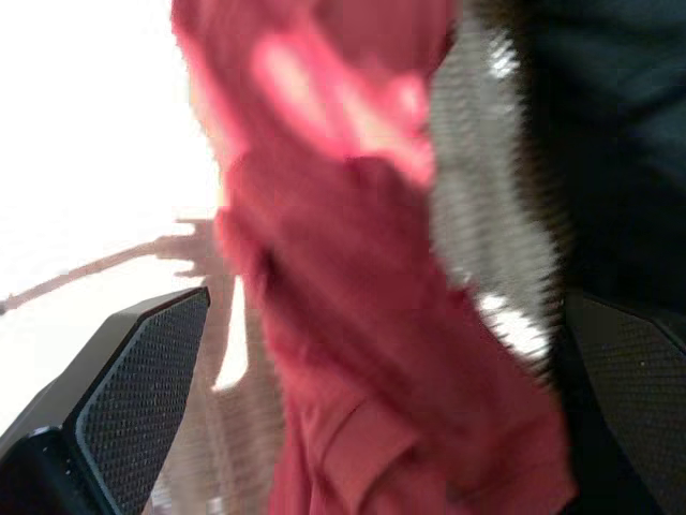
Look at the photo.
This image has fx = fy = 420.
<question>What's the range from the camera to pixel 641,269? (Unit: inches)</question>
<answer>around 5.8 inches</answer>
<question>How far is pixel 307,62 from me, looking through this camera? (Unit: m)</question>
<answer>around 0.137 meters</answer>
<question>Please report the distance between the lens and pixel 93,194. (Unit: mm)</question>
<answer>around 132 millimeters</answer>
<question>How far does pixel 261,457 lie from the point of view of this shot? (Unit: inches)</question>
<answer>around 5.6 inches</answer>
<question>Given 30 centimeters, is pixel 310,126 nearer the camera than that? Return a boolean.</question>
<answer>true</answer>
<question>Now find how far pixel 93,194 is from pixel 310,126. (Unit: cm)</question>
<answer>around 7.2 centimeters</answer>
